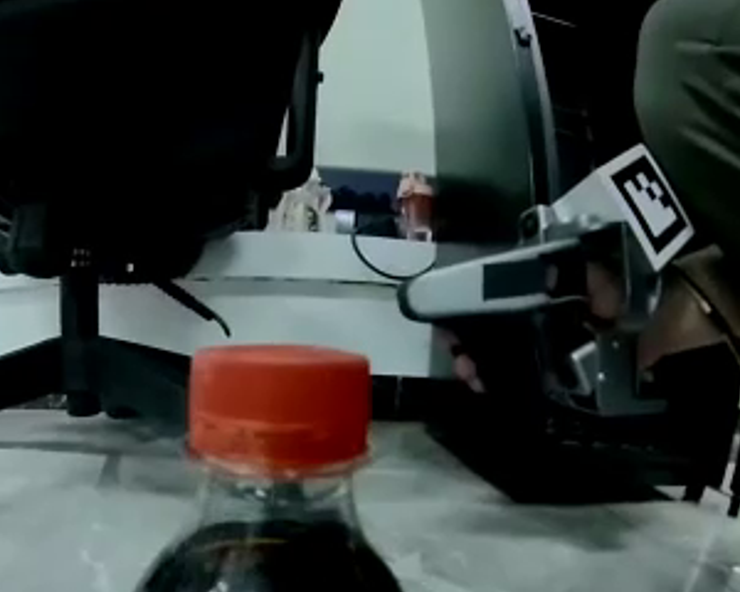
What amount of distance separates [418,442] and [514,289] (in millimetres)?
462

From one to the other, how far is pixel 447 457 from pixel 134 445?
479 millimetres

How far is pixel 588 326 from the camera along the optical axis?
0.252m

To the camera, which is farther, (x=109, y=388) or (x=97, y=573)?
(x=109, y=388)

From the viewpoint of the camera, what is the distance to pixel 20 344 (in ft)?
2.070

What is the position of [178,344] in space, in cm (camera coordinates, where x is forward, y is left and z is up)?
(71.2, 39.6, -8.4)

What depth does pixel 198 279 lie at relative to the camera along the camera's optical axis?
74.0cm

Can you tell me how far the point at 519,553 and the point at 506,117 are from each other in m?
0.557

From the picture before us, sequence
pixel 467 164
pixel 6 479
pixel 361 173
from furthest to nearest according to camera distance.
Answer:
pixel 361 173
pixel 467 164
pixel 6 479

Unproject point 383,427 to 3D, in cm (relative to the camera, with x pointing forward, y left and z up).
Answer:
(71.0, -3.4, -25.5)

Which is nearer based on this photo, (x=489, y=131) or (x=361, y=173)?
(x=489, y=131)

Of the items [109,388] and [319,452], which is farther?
[109,388]

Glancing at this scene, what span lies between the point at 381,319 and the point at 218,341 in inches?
13.54

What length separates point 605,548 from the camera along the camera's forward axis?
11.05 inches

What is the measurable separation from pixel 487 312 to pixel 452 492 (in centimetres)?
27.7

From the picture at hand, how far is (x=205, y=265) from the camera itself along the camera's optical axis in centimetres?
74.2

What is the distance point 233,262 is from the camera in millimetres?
754

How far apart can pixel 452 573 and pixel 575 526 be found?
17.9 centimetres

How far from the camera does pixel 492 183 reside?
61.2cm

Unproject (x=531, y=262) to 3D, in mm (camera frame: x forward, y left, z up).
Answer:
(225, -93, 22)

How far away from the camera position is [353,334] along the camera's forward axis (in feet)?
2.570

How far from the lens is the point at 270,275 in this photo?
0.765m

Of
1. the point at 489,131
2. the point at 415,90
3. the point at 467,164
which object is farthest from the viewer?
the point at 415,90
